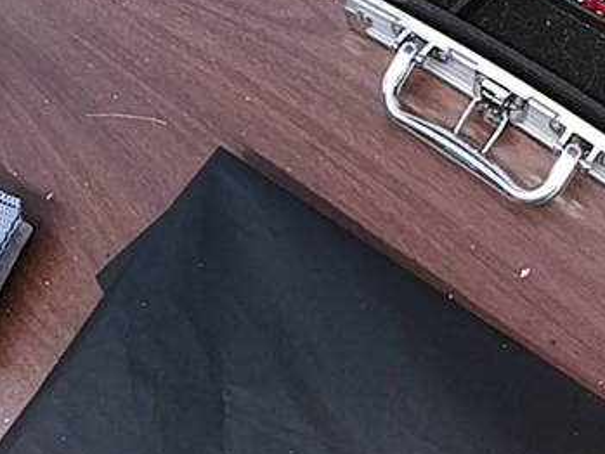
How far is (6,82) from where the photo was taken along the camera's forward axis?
35.7 cm

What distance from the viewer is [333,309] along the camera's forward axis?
0.817 feet

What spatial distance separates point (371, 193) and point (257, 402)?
111 millimetres

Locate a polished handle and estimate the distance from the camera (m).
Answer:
(460,155), 0.271 m

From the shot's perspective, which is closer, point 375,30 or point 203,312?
point 203,312

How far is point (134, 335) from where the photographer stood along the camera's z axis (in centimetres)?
25.1

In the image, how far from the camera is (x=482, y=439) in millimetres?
220

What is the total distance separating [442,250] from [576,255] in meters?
0.06

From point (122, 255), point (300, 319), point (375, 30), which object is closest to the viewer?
point (300, 319)

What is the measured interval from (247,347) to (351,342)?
0.145ft

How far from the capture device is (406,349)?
9.40 inches

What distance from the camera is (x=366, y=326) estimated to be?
0.24 metres

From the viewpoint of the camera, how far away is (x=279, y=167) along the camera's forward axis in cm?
29.3

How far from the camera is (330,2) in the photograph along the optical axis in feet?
1.11

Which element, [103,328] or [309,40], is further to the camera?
[309,40]

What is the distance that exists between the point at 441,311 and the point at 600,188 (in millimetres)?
105

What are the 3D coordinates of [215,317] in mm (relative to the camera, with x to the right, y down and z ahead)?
(-38, 39, 252)

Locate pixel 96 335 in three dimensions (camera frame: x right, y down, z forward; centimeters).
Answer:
(-9.4, 4.8, 25.3)
